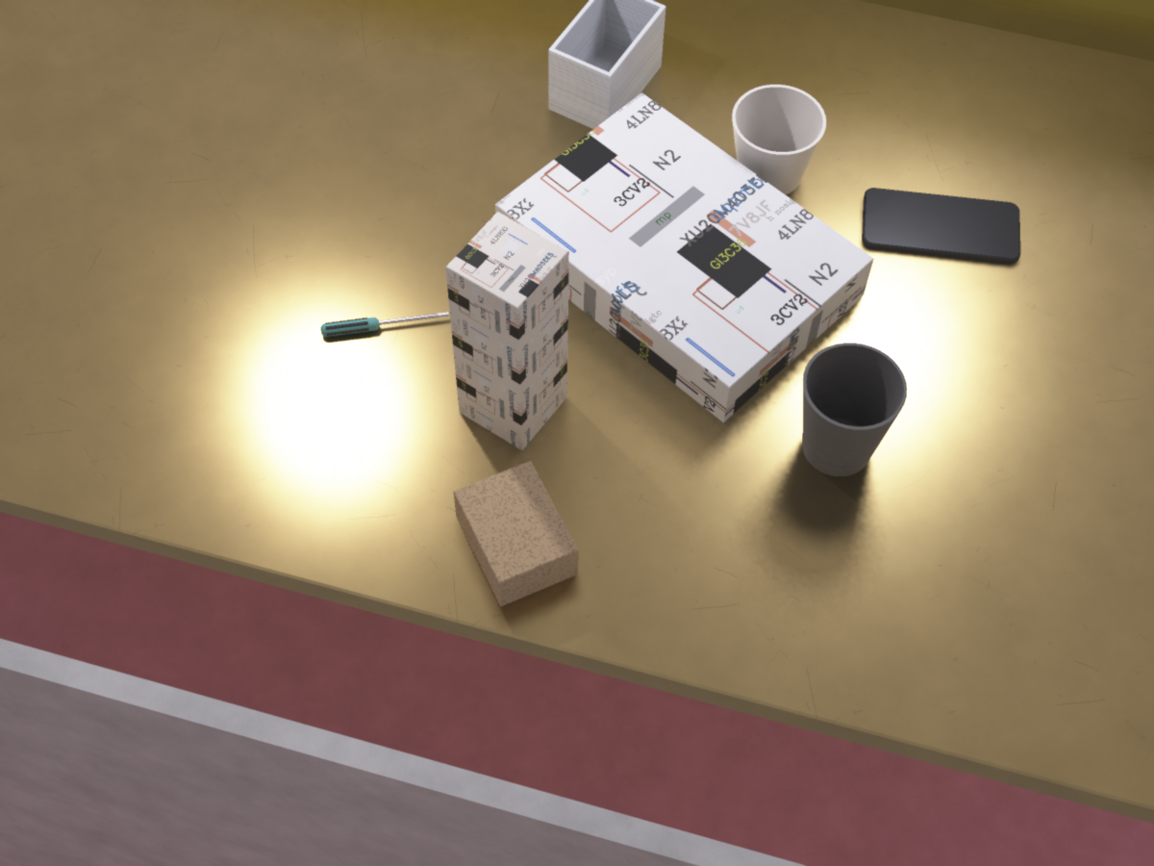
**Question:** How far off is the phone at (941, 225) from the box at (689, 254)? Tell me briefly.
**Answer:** Around 0.9 feet.

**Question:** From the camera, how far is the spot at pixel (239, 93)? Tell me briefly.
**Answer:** Roughly 5.3 feet.

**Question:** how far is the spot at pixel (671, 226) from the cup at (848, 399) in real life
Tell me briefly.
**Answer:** Straight line: 0.8 feet.

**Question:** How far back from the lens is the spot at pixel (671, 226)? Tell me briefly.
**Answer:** About 4.8 feet.

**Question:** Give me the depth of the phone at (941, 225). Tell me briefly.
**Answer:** Around 5.0 feet.

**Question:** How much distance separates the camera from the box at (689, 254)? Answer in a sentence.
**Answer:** It's roughly 4.7 feet from the lens.

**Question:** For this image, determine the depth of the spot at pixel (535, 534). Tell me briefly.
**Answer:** 4.2 feet.

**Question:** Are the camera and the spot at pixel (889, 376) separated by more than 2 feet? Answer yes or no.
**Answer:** yes

